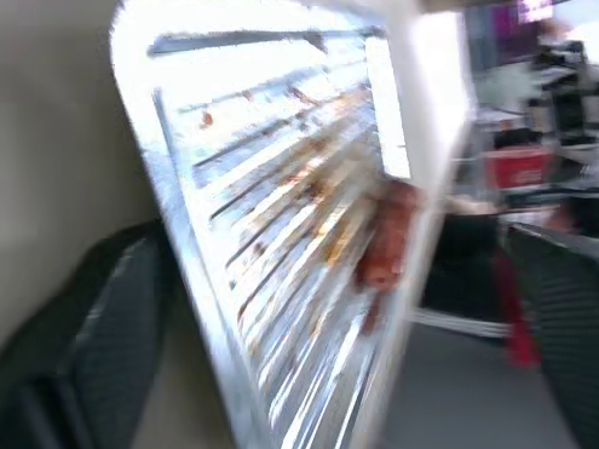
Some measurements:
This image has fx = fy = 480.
Depth estimate for the spot at (x=248, y=159), please.
12.5 cm.
i need the depth for the spot at (x=593, y=283)
7.0 cm from the camera.
Find how much deeper the spot at (x=382, y=305) is than the spot at (x=162, y=211) in this image.
It's 12.4 cm farther away.
does the camera sit more than 15 cm from the spot at (x=156, y=18)
Return a boolean.
False
